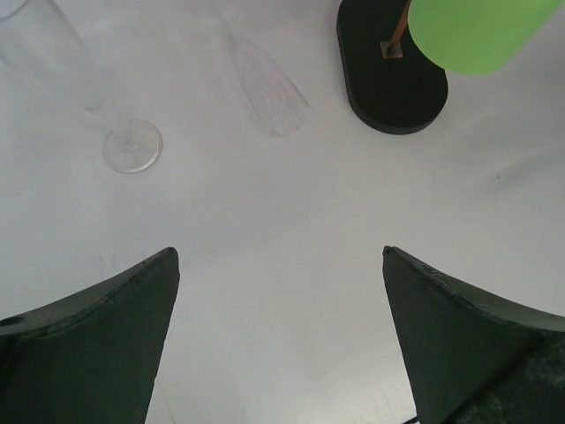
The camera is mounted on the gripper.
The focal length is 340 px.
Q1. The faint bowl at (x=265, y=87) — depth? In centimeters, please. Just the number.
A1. 43.2

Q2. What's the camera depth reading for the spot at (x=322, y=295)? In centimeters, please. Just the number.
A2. 36.4

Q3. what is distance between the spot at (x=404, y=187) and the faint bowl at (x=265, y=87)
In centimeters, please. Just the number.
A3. 21.1

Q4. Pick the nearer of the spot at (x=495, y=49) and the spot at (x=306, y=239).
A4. spot at (x=495, y=49)

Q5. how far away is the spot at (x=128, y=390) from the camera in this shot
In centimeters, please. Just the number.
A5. 10.0

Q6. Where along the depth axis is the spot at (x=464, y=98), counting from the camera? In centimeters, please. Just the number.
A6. 42.8

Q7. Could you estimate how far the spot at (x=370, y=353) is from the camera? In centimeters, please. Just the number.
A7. 34.8

